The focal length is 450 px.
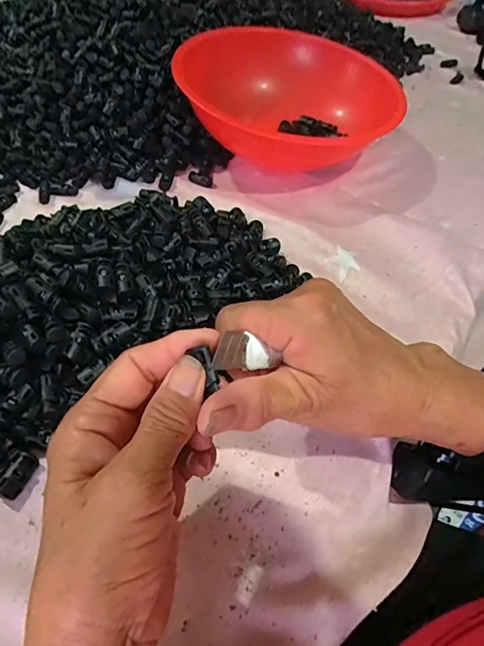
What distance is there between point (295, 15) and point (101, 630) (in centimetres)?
68.8

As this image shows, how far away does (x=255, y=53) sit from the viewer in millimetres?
517

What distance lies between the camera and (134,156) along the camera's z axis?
48.8 cm

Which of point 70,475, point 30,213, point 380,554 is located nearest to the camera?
point 70,475

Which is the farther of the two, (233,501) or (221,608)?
(233,501)

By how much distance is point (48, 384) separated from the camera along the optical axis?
0.288 meters

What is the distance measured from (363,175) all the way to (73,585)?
0.475 m

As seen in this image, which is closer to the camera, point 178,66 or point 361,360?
point 361,360

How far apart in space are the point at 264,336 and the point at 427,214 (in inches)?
12.16

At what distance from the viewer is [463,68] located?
677mm

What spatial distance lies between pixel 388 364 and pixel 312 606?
131 mm

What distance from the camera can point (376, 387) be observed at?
0.222 meters

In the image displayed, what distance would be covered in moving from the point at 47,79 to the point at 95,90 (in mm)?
58

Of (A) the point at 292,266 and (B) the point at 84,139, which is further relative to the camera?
(B) the point at 84,139

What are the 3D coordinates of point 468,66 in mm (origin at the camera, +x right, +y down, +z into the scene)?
(345, -390, 682)

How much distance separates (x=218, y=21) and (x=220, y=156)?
189 mm

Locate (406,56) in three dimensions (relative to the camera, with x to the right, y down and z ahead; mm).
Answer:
(254, -411, 691)

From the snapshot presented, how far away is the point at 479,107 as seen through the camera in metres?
0.618

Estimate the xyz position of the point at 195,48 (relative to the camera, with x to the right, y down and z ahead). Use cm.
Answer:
(-4.8, -28.0, 45.8)

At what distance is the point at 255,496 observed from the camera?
0.271 m

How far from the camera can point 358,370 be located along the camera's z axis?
0.722 feet

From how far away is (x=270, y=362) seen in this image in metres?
0.231

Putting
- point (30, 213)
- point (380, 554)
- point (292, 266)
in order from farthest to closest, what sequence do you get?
point (30, 213)
point (292, 266)
point (380, 554)
